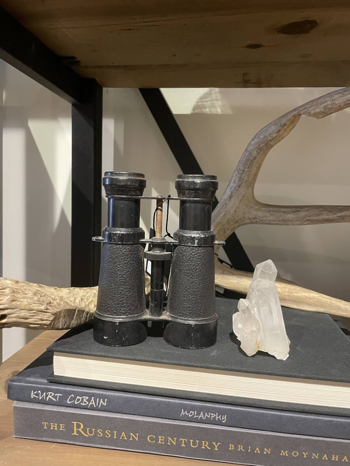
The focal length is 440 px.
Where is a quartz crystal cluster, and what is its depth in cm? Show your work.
Location: (262, 316)
Edge pixels: (260, 264), (263, 350)
Size in the image = sqrt((263 - 260)^2 + (350 - 264)^2) = 86 px
True size: about 8.6 cm
Distance from the camera = focal length * true size / size in the image = 440 * 8.6 / 86 = 44.0 cm
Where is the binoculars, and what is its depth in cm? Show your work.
Location: (130, 271)
Edge pixels: (144, 176), (165, 340)
Size in the image = sqrt((165 - 144)^2 + (340 - 176)^2) = 165 px
True size: about 16.7 cm
Distance from the camera = focal length * true size / size in the image = 440 * 16.7 / 165 = 44.5 cm
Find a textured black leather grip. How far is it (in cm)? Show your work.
Location: (121, 280)
Edge pixels: (119, 316), (123, 244)
Size in the image = sqrt((123 - 119)^2 + (316 - 244)^2) = 72 px
True size: about 7.2 cm
Distance from the camera = focal length * true size / size in the image = 440 * 7.2 / 72 = 44.0 cm
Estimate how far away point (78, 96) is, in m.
0.622
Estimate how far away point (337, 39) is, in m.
0.491
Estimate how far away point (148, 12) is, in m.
0.457
